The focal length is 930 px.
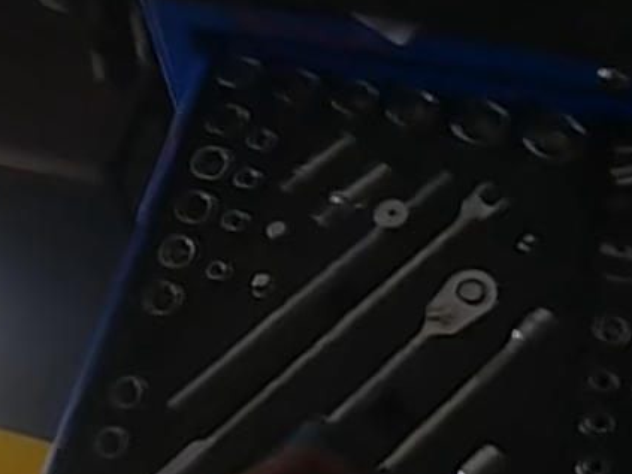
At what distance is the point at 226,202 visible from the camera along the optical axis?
640 millimetres

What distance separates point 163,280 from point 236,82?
16.2 centimetres

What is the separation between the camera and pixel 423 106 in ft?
2.183

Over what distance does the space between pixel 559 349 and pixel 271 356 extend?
0.591 ft

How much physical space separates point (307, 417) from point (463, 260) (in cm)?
14.5

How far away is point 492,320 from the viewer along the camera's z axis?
23.60 inches

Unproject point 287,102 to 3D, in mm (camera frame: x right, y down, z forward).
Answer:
(-21, -100, 678)

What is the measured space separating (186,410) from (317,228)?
0.485 feet

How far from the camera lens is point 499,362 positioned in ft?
1.923

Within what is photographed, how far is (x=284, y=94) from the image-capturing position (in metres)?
0.679

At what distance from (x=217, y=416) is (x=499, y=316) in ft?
0.619

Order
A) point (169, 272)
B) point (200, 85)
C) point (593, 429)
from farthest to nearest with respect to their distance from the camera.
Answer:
point (200, 85), point (169, 272), point (593, 429)

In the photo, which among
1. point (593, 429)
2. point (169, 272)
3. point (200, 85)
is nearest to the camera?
point (593, 429)

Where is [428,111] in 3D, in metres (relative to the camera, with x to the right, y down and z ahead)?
(0.081, -0.091, 0.665)

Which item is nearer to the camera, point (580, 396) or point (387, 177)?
point (580, 396)

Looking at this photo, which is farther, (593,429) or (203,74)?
(203,74)

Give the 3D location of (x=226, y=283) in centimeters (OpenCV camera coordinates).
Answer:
(-5.8, 2.9, 61.4)

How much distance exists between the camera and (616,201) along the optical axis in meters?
0.631

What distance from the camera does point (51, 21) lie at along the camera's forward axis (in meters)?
1.923

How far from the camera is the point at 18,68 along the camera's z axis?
78.04 inches

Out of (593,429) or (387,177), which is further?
(387,177)

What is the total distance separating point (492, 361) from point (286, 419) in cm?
13.3

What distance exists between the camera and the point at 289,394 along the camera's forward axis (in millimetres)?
589
